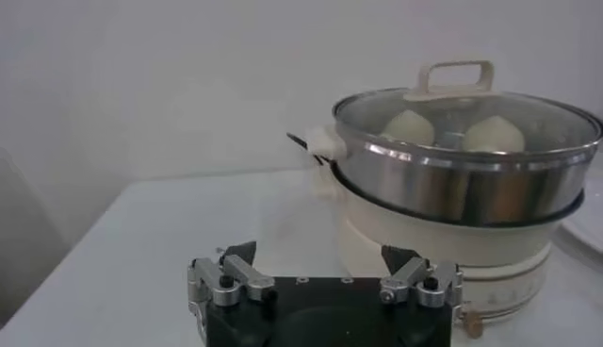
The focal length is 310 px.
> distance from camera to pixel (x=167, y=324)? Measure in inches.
about 14.6 in
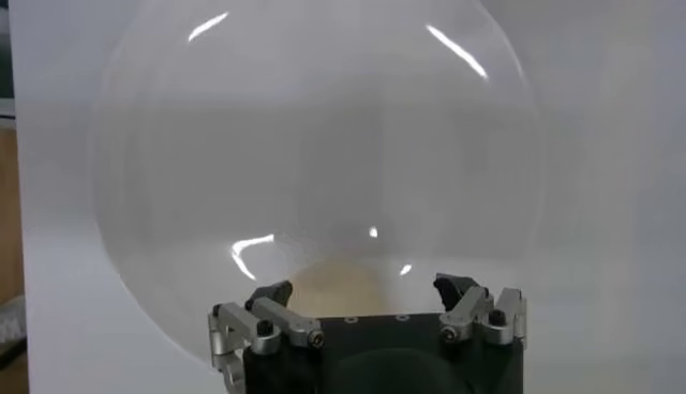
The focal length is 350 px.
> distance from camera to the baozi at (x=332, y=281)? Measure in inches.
about 10.5 in
